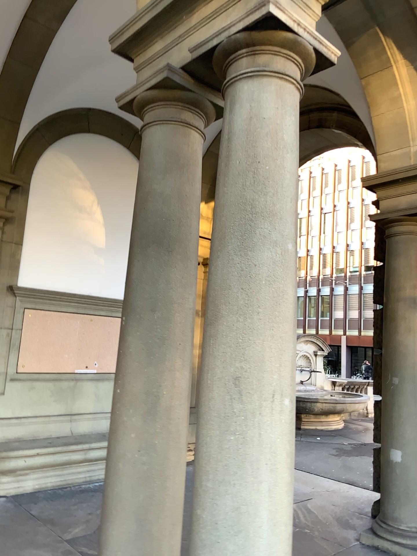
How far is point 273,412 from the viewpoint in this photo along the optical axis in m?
1.79

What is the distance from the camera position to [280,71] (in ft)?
6.68

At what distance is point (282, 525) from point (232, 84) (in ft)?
6.09

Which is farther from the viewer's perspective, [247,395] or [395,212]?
[395,212]

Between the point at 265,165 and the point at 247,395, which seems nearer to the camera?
the point at 247,395

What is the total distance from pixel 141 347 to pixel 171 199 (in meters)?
0.80

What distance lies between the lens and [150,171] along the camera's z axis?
2.50 m

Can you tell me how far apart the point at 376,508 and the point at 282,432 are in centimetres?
338

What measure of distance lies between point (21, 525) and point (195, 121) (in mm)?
3753

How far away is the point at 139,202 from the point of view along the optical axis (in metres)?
2.49

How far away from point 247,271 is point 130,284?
0.78 metres

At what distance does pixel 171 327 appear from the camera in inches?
93.0

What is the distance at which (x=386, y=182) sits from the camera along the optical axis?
468 centimetres

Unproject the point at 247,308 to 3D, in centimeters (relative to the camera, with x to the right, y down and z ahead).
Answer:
(16, 15, 185)

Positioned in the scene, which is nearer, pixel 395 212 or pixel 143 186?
pixel 143 186

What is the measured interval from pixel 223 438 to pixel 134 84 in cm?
192

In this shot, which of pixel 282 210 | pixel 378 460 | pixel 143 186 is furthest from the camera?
pixel 378 460

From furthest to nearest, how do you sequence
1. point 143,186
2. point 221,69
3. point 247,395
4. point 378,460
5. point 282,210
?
1. point 378,460
2. point 143,186
3. point 221,69
4. point 282,210
5. point 247,395

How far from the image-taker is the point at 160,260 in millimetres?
2408

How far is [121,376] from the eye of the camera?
235 centimetres

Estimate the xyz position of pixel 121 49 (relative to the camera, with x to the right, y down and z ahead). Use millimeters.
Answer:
(-525, -1356, 2809)

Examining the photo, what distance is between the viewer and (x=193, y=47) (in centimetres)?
227

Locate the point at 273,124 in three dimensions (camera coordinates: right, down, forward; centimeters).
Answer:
(29, -64, 200)
